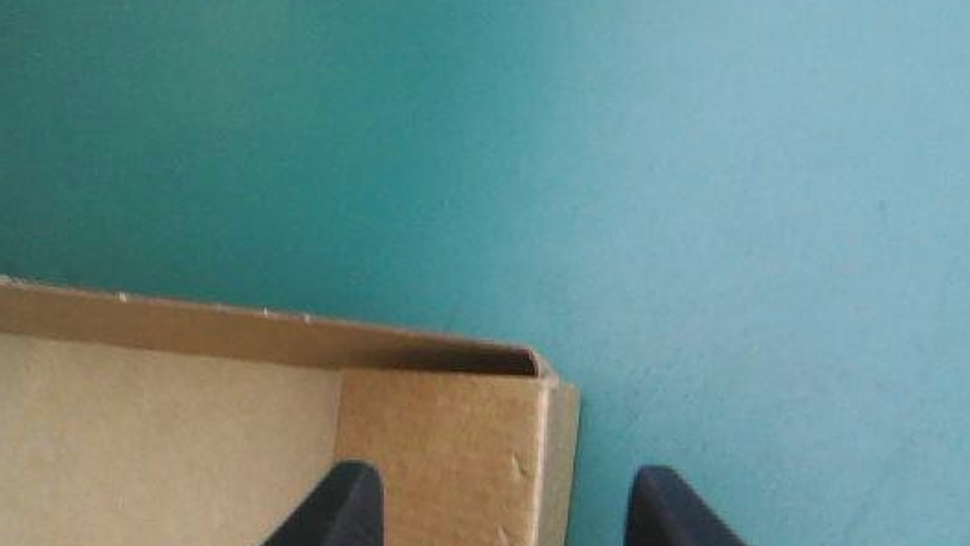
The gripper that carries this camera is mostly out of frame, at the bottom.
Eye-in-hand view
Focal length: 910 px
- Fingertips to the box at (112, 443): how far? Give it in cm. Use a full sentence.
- The gap between the jaw tips and the box at (112, 443) is about 29.3 centimetres.
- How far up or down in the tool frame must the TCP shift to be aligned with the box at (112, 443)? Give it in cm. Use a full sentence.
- The gripper's vertical error to the box at (112, 443), expressed in its own frame, is 11.6 centimetres down.
